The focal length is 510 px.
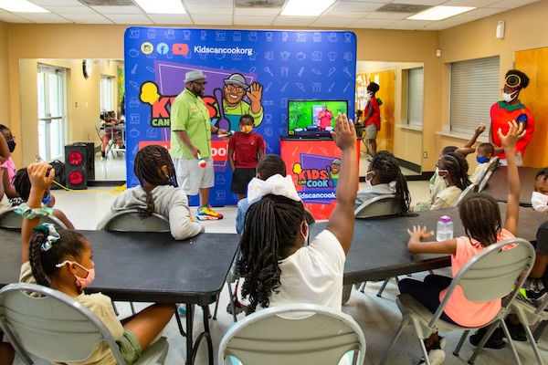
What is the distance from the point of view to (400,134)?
10.4 metres

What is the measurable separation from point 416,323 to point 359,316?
1.05 meters

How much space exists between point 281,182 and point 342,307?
6.48ft

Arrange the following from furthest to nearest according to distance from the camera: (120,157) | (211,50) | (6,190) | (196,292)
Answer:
(120,157)
(211,50)
(6,190)
(196,292)

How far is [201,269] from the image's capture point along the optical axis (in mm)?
2084

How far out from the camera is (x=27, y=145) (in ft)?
28.3

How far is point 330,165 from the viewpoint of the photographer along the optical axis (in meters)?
6.03

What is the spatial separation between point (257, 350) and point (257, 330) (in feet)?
0.27

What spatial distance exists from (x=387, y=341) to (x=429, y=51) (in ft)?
23.5

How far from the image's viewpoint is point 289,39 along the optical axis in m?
6.23

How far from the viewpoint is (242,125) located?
5875mm

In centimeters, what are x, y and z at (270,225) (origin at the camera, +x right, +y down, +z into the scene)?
(-1, 14, 167)

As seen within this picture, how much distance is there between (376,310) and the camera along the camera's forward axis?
3.43 meters

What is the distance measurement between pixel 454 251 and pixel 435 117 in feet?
24.1

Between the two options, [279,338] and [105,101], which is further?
[105,101]

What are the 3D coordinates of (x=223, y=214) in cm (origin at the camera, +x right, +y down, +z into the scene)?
(-62, 40, 620)

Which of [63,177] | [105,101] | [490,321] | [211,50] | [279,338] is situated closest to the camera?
[279,338]

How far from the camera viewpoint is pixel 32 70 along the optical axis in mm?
8688

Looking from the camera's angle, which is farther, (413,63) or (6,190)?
(413,63)

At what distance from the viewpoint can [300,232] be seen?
1753 millimetres

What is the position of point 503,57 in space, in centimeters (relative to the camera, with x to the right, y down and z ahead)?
(324, -177, 715)

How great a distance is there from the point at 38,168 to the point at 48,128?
837 centimetres

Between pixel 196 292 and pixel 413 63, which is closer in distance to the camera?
pixel 196 292
